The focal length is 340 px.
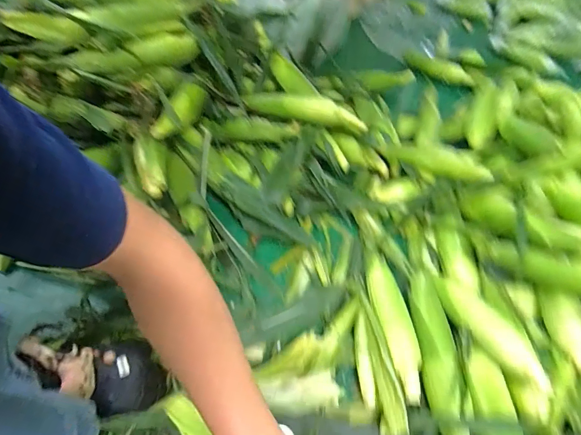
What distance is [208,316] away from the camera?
0.287m

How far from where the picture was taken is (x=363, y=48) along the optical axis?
1101 millimetres

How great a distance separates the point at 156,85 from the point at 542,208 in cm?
65.8

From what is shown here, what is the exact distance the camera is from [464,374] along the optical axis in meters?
0.454

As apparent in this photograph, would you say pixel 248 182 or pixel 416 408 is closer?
pixel 416 408

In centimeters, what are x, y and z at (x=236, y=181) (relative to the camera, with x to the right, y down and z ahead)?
(-10.2, -6.9, 64.6)

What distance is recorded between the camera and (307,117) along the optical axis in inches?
28.77

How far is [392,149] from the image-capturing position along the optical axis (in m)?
0.691

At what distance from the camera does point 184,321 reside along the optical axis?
28.4 cm

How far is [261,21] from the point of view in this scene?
735 mm

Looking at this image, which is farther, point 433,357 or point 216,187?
point 216,187

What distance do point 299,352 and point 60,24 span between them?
25.74 inches

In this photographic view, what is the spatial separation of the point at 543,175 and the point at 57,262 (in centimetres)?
71.7

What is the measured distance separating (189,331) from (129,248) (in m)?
0.084

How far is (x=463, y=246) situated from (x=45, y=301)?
694 millimetres

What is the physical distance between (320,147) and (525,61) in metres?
0.718

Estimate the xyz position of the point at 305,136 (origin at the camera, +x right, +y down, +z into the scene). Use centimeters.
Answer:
(3.2, -16.8, 70.9)

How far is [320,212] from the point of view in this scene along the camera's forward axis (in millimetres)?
666

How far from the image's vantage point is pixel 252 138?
0.710m

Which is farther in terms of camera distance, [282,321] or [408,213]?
[408,213]

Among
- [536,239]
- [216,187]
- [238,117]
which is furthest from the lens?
[238,117]

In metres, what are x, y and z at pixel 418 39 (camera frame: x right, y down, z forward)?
(0.410, -0.570, 1.078)

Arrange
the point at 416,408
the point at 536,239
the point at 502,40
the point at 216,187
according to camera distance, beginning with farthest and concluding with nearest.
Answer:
the point at 502,40 > the point at 216,187 > the point at 536,239 > the point at 416,408
